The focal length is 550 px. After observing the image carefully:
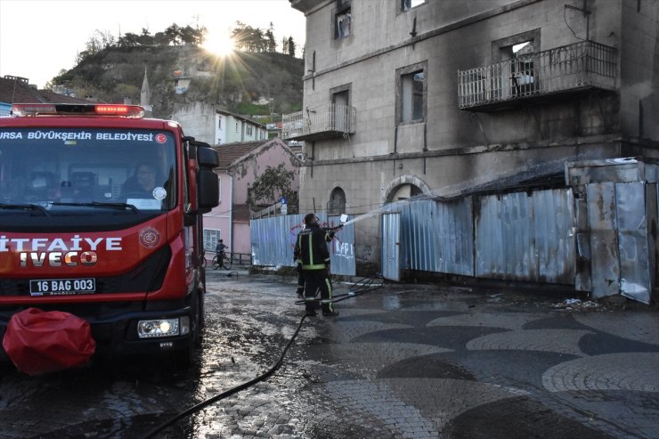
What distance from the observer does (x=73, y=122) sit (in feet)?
17.3

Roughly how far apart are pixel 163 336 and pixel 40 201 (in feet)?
5.32

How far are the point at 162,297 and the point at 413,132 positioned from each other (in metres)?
14.3

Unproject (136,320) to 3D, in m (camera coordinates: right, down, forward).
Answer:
(-1.66, 0.87, 4.77)

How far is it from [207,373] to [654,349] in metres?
5.43

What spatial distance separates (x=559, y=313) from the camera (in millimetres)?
9484

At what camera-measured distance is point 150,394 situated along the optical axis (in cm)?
518

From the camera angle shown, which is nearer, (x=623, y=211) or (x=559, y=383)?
(x=559, y=383)

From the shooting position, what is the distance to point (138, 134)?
5.33 m

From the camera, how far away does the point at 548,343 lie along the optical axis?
7273 mm

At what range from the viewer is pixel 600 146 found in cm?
1322

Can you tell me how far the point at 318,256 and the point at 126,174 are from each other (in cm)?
456

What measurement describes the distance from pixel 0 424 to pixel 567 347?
6.21 meters

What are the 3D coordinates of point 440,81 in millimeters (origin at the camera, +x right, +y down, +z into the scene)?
(3441, -4284, 17141)

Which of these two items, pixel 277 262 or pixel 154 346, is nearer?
pixel 154 346

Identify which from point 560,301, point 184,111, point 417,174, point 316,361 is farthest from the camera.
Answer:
point 184,111

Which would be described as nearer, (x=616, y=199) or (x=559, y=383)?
(x=559, y=383)

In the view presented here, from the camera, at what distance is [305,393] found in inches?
208

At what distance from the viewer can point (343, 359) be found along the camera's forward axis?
661 cm

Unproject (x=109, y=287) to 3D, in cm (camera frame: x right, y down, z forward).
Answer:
(-191, 59, 479)

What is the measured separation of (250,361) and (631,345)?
486 centimetres

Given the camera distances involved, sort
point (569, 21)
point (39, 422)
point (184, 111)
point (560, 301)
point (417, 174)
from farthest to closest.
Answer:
1. point (184, 111)
2. point (417, 174)
3. point (569, 21)
4. point (560, 301)
5. point (39, 422)

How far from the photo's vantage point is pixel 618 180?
1012 centimetres
